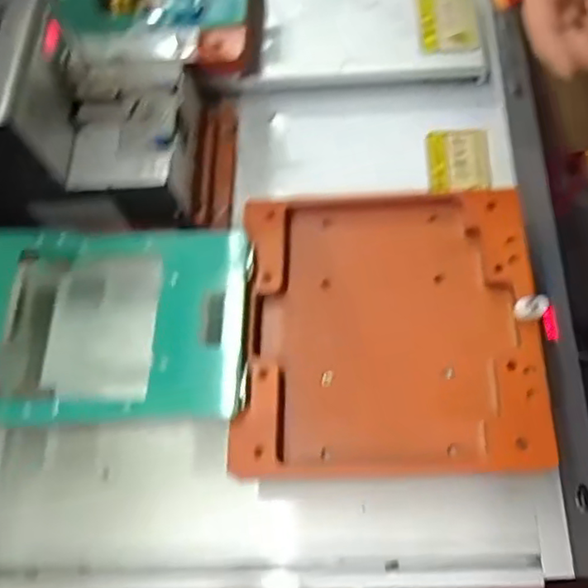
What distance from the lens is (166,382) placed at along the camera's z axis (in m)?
0.40

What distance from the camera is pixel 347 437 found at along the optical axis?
386mm

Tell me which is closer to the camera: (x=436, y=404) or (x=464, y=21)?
(x=436, y=404)

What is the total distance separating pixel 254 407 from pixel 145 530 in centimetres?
12.5

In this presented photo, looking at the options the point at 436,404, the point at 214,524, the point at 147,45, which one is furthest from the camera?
the point at 147,45

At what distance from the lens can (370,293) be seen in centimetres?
43.3

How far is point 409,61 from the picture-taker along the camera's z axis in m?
0.55

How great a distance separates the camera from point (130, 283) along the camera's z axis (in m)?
0.48

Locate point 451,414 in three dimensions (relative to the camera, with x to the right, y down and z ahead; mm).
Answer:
(101, 77, 381)

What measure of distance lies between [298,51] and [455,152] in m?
0.17

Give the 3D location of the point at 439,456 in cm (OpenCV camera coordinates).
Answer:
(9.1, 10.1, 37.0)

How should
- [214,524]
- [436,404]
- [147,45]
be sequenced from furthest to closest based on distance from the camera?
1. [147,45]
2. [214,524]
3. [436,404]

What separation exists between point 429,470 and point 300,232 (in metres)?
0.19

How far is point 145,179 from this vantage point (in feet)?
1.52

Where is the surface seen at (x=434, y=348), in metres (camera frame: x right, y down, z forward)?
(0.096, 0.037, 0.406)

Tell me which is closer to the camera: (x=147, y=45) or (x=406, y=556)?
(x=406, y=556)

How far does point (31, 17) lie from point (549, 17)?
33.9 cm

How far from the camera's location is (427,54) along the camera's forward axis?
0.55 m

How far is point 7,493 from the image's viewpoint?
457mm

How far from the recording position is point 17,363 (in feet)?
1.48

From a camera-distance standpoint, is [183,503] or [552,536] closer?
[552,536]

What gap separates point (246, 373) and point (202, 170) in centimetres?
19.8

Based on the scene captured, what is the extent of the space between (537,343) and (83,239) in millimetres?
314
